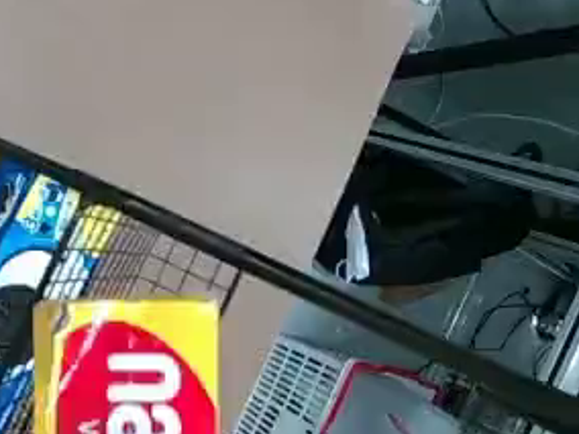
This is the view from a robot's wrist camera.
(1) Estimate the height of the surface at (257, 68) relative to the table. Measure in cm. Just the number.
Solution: 0.0
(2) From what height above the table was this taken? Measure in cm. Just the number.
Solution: 44.2
